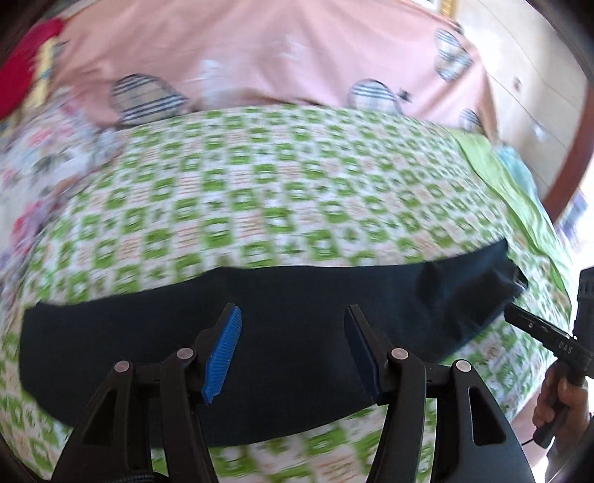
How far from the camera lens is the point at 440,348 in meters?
0.199

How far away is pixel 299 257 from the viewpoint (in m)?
0.262

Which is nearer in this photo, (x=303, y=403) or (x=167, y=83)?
(x=303, y=403)

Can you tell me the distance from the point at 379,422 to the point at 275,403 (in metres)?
0.099

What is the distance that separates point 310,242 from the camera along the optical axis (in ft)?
0.902

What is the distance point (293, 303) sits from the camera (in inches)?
8.37

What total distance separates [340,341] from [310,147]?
32.6 centimetres

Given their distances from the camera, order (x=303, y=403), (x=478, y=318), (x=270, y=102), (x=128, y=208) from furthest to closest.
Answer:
(x=270, y=102)
(x=128, y=208)
(x=478, y=318)
(x=303, y=403)

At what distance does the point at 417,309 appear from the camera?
0.748 feet

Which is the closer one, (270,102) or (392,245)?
(392,245)

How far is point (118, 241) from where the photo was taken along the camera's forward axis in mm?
236

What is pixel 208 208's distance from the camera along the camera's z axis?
28.5 centimetres

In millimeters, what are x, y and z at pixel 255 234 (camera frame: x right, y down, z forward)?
(-44, -18, 272)

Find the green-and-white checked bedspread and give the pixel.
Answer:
(278,186)

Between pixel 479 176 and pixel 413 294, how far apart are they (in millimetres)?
487

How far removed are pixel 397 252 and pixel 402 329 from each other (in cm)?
10.7

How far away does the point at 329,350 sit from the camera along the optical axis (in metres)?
0.191

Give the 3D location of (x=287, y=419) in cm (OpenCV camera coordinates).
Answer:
(-0.4, 14.0, 15.2)
